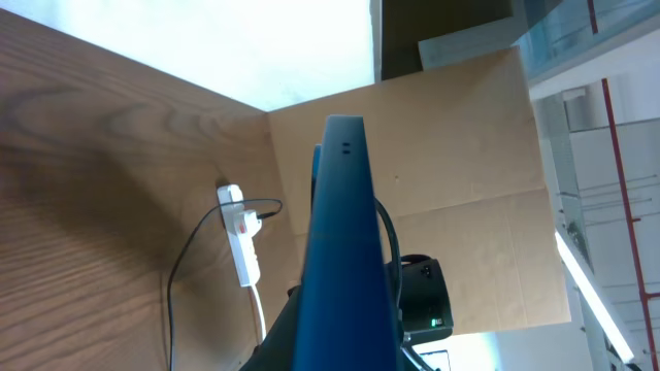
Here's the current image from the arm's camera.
Operator: Tell me how far it is between the spot at [180, 289] and the spot at [75, 177]. In cm, please. Answer in JSON.
Robot: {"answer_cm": 21.8}
Operator: The spot at [304, 217] — depth in cm? Answer in JSON.
Robot: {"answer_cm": 112.0}
Operator: between the spot at [180, 289] and the spot at [271, 318] which is further from camera
Answer in JSON.
Robot: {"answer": "spot at [271, 318]"}
Operator: is the spot at [75, 177] closer than 21 centimeters to the camera
Answer in JSON.
Robot: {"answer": false}
